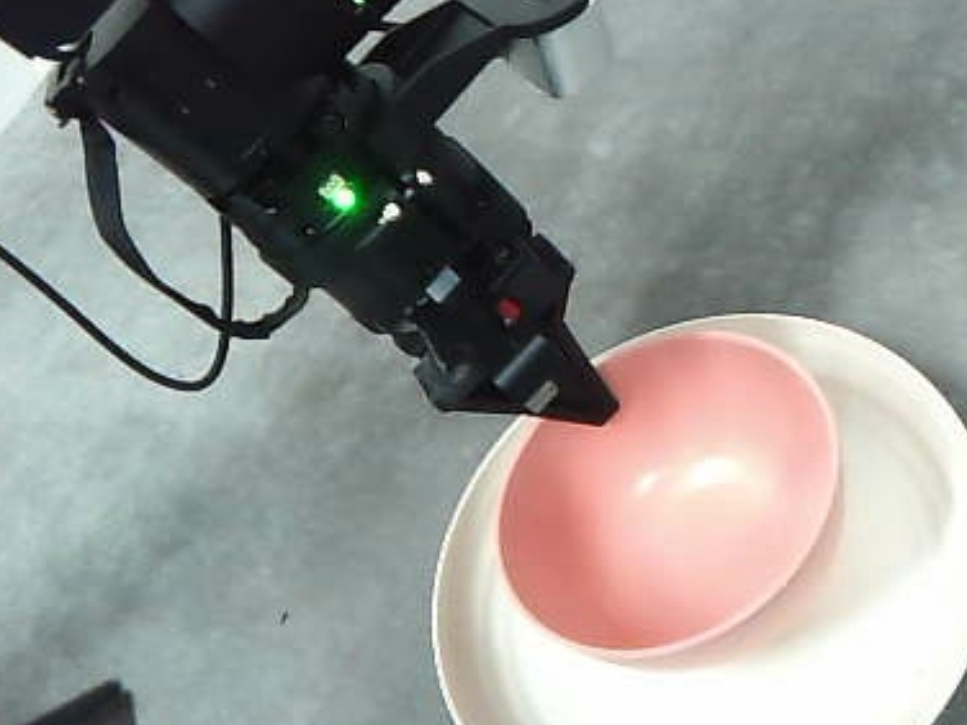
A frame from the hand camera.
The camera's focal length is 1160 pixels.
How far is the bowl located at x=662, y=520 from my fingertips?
Around 31.3 cm.
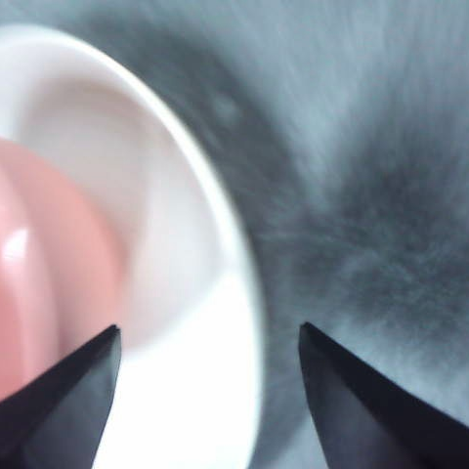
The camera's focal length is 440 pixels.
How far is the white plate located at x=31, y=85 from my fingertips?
Around 14.9 cm.
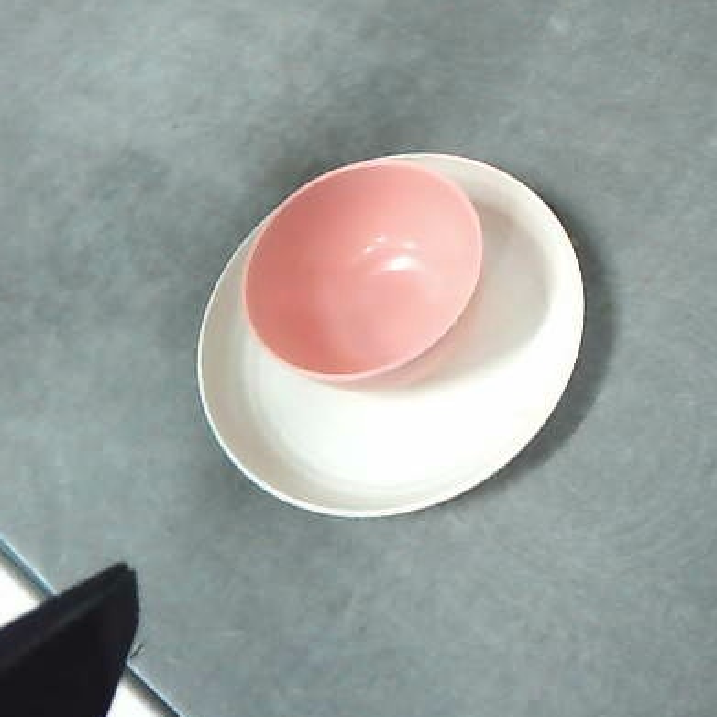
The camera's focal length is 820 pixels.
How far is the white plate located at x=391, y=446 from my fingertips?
Around 28.2 cm.
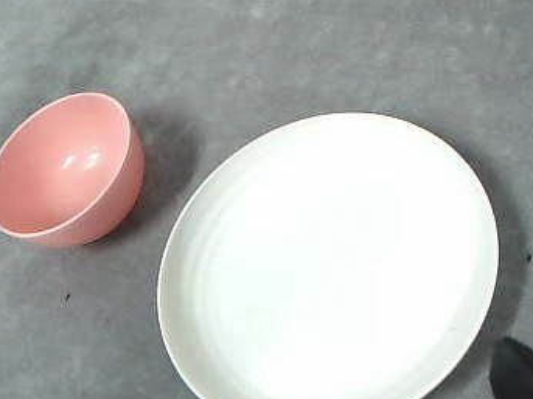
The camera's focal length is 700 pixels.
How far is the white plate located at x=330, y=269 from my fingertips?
Around 29.7 cm.
